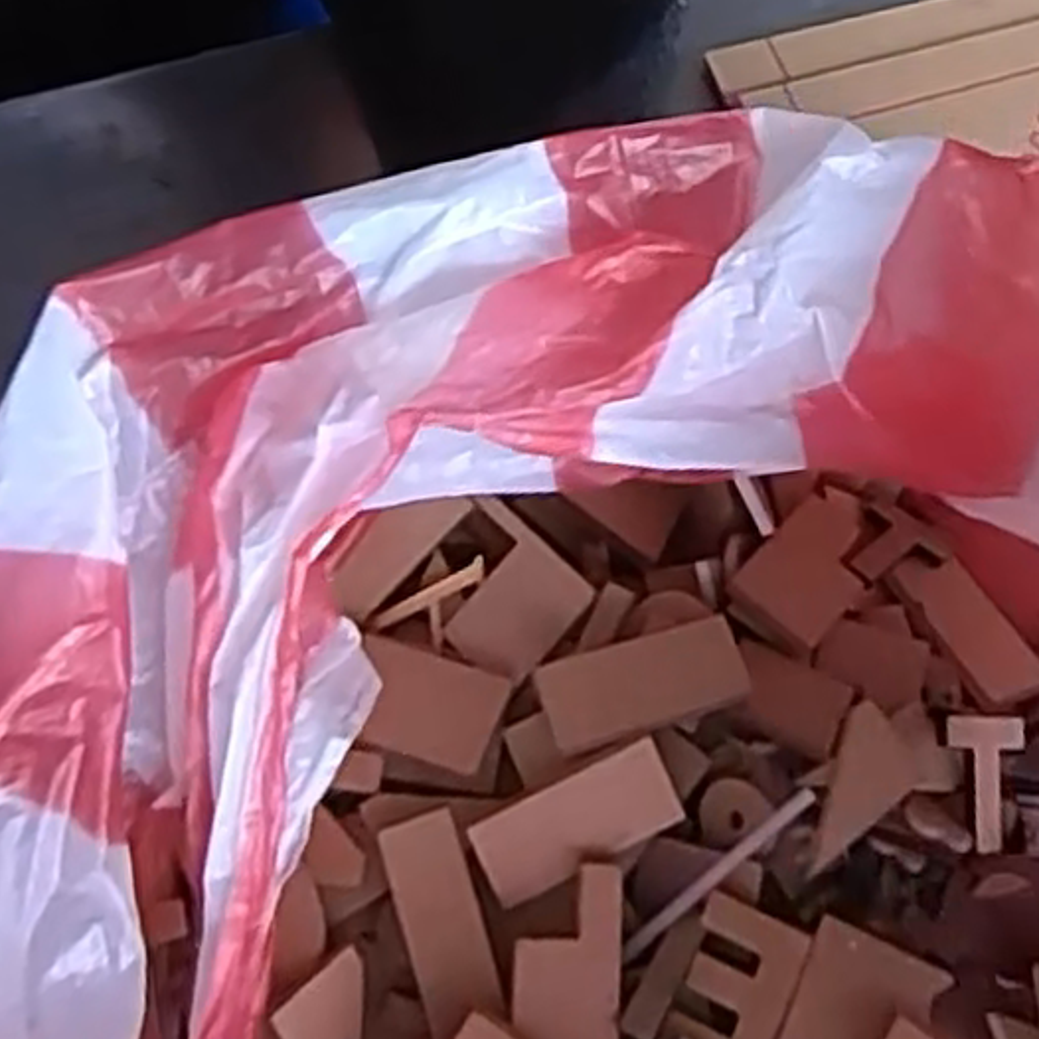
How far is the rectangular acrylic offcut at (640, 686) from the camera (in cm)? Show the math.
Opposite edges: (545, 715), (740, 653)
True size ≈ 4.1 cm
Size in pixels = √((740 − 545)² + (715 − 653)²) = 205 px
Focal length ≈ 1330 px
Depth = focal length × true size / size in pixels = 1330 × 4.1 / 205 = 26.6 cm
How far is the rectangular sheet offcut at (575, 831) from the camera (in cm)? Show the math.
Opposite edges: (482, 873), (670, 777)
True size ≈ 4.1 cm
Size in pixels = √((670 − 482)² + (873 − 777)²) = 211 px
Depth = focal length × true size / size in pixels = 1330 × 4.1 / 211 = 25.8 cm
